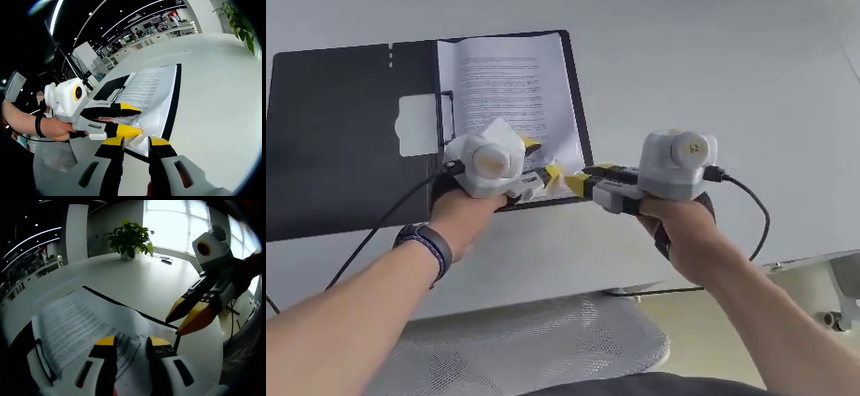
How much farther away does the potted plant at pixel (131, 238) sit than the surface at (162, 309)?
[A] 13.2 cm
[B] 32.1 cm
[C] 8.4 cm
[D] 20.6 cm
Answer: B
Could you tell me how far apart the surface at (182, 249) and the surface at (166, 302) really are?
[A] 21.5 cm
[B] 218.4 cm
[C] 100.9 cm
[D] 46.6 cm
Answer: B
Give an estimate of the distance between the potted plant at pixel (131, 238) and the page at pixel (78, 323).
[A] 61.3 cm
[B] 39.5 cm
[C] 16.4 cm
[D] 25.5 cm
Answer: A
